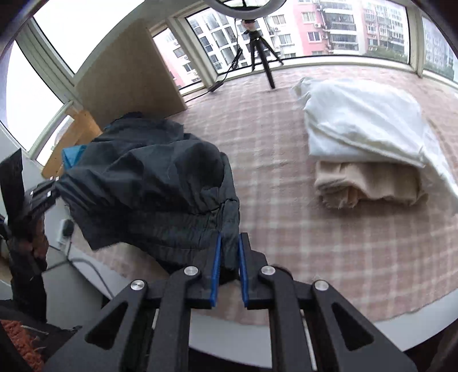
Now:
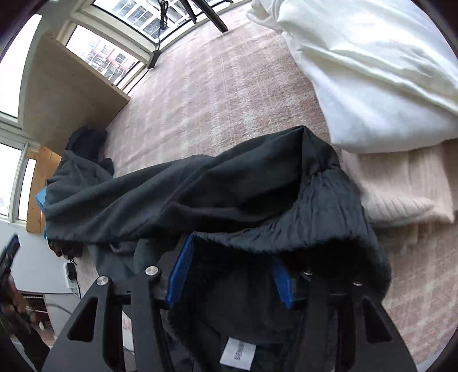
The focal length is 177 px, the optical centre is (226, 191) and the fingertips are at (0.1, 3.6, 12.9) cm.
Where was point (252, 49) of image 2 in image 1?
[287, 109]
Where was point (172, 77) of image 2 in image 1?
[230, 107]
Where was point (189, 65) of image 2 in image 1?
[243, 103]
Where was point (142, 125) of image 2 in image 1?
[199, 131]
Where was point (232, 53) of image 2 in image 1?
[275, 107]
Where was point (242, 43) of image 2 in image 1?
[282, 102]
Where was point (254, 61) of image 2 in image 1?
[287, 117]
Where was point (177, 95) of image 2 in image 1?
[234, 121]
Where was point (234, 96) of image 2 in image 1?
[271, 134]
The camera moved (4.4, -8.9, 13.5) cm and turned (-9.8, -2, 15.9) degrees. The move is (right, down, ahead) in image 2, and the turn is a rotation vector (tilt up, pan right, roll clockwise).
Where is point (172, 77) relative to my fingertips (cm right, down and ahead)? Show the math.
In image 1: (230, 107)
Lens distortion: too large to triangulate
Depth by eye ≈ 21.9 cm
Right of the camera ≈ -8.2 cm
Down from the camera ≈ -17.4 cm
Offset = (right, down, depth) - fingertips = (-8.2, -17.4, 21.9) - (0.1, 3.6, 12.9) = (-8.3, -21.0, 9.0) cm
Between the fingers? no
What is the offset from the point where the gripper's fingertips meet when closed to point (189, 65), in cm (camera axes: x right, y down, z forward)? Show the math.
In image 1: (243, 103)
Lens distortion: too large to triangulate
Depth by eye ≈ 20.2 cm
Right of the camera ≈ -5.3 cm
Down from the camera ≈ -18.1 cm
Offset = (right, down, depth) - fingertips = (-5.3, -18.1, 20.2) - (0.1, 3.6, 12.9) = (-5.4, -21.7, 7.3) cm
Between the fingers? no
